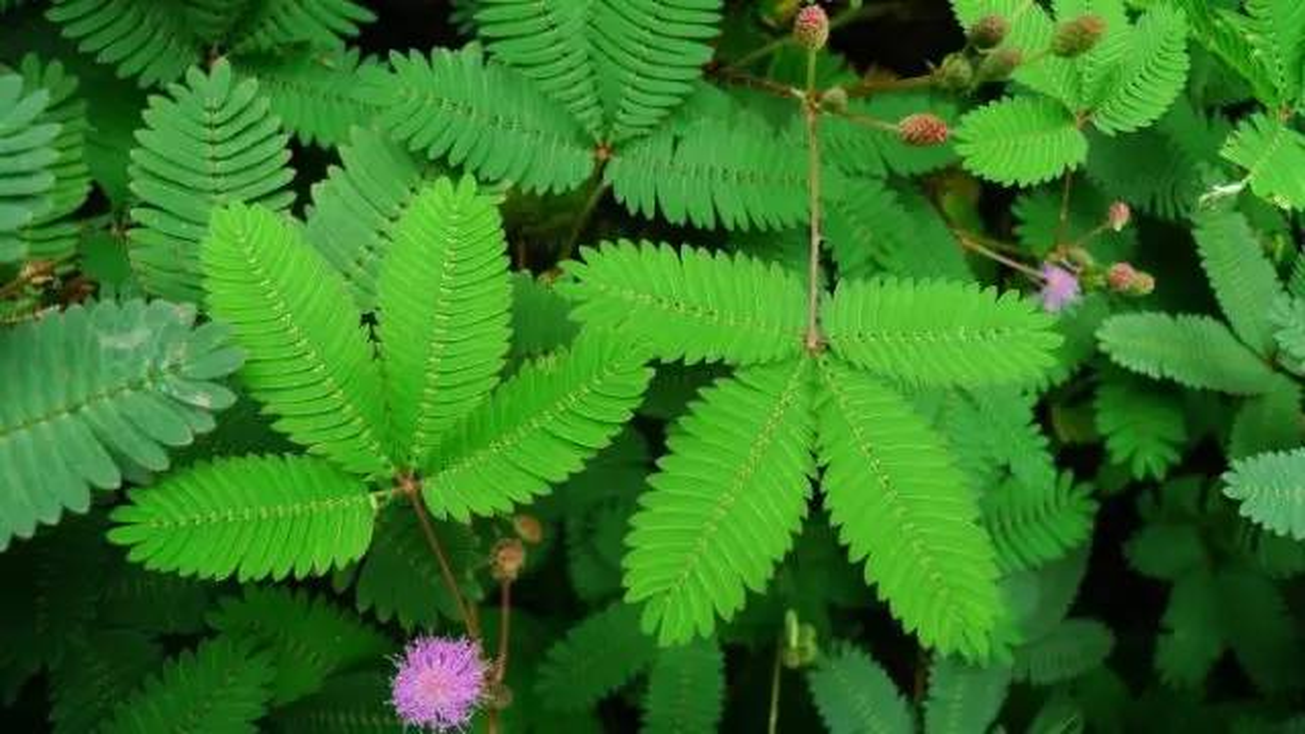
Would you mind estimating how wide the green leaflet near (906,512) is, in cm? roughly 2.0 cm
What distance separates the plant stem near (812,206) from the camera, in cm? It's 28.6 cm away.
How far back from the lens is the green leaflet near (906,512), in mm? The green leaflet near (906,512) sits about 239 mm away.
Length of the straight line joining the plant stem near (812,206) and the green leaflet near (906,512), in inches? ~2.7 in
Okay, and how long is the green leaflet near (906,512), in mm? Around 49 mm long.
